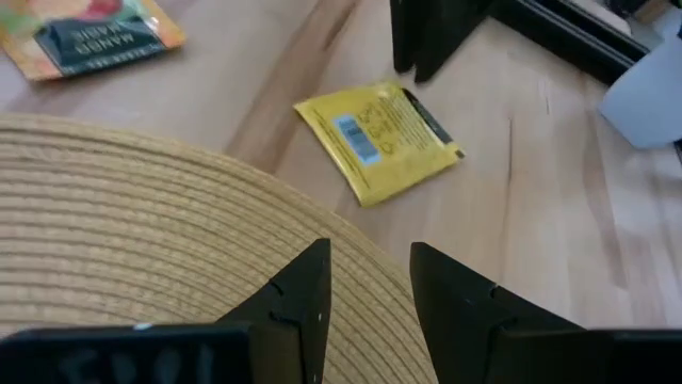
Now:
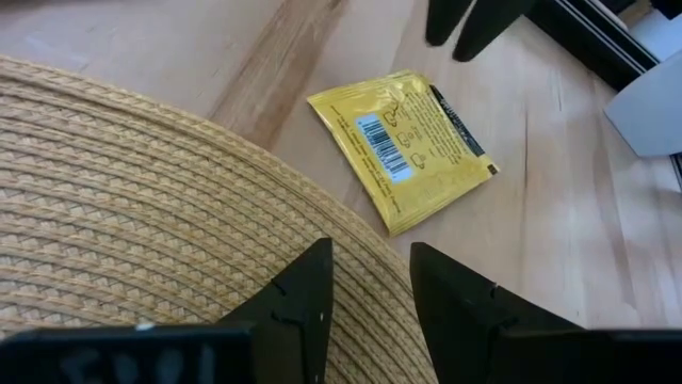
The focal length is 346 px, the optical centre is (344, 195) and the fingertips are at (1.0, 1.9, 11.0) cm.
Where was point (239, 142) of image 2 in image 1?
[250, 170]
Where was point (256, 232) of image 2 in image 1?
[266, 237]
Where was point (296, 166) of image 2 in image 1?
[296, 185]
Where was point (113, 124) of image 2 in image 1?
[157, 164]
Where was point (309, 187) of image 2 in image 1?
[307, 201]
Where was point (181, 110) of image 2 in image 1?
[206, 150]
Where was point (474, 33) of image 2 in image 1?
[434, 60]
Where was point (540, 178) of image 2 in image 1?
[525, 176]
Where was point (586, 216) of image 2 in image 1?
[574, 209]
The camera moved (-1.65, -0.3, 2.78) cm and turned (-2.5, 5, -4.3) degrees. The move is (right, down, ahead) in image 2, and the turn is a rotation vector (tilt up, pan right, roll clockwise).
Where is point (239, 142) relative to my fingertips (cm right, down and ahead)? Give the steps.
Same point in image 1: (250, 170)
Lens distortion: small
Without the rotation = (250, 170) rotated by (2.5, -5, 4.3) degrees = (219, 145)
Shift in x = 219 - 239 = -20 px
Pixels from centre = 219 - 344 = -125 px
Depth = (focal length × move right - pixels from centre × move ahead) / shift = (346 × (-1.65) - (-125) × 2.78) / (-20) = (-570.9 - (-347.5)) / (-20) = -223.4 / (-20) = 11.2 cm
Right of the camera = (x - centre x) × depth / focal length = (239 - 344) × 11.2 / 346 = -3.4 cm
Down from the camera = (y - centre y) × depth / focal length = (142 - 195) × 11.2 / 346 = -1.7 cm
From the fingertips = (right, down, depth) - fingertips = (-3.4, -1.7, 11.2) - (1.0, 1.9, 11.0) = (-4.4, -3.6, 0.2) cm
If I closed now, would that point be between the fingertips? no
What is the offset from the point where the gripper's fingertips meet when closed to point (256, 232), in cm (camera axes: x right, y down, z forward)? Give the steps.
Same point in image 1: (266, 237)
Lens distortion: small
Without the rotation = (266, 237) rotated by (2.5, -5, 4.3) degrees = (232, 215)
Shift in x = 232 - 256 = -24 px
Pixels from centre = 232 - 344 = -112 px
Depth = (focal length × move right - pixels from centre × move ahead) / shift = (346 × (-1.65) - (-112) × 2.78) / (-24) = (-570.9 - (-311.36)) / (-24) = -259.54 / (-24) = 10.8 cm
Right of the camera = (x - centre x) × depth / focal length = (256 - 344) × 10.8 / 346 = -2.7 cm
Down from the camera = (y - centre y) × depth / focal length = (232 - 195) × 10.8 / 346 = 1.2 cm
From the fingertips = (right, down, depth) - fingertips = (-2.7, 1.2, 10.8) - (1.0, 1.9, 11.0) = (-3.7, -0.7, -0.2) cm
If I closed now, would that point be between the fingertips? maybe
